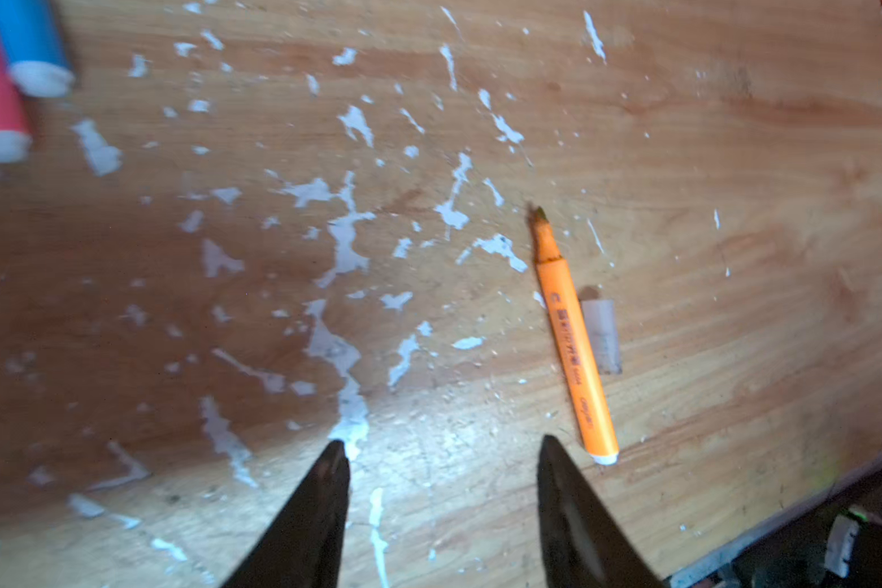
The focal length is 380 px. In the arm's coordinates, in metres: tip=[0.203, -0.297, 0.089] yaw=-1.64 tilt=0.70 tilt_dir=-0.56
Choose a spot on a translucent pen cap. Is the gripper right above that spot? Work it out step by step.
Translucent pen cap: pixel (602, 335)
Spot straight below the gripper: (366, 391)
Error right in the picture ≈ 0.120 m
Error up in the picture ≈ 0.018 m
Picture right, in the arm's axes = (cos(yaw), sin(yaw)) = (cos(-1.64), sin(-1.64)) = (-0.069, -0.998)
Picture up, in the arm's axes = (-sin(yaw), cos(yaw)) = (0.998, -0.069)
Move = error right · picture right + error up · picture up = 0.120 · (-0.069, -0.998) + 0.018 · (0.998, -0.069) = (0.010, -0.121) m
Goal = tip + move = (0.203, -0.297) + (0.010, -0.121) = (0.213, -0.418) m
Length of the move = √(0.010² + (-0.121)²) = 0.121 m
Lined up (within 0.02 m)? 0.121 ≥ 0.02, so no
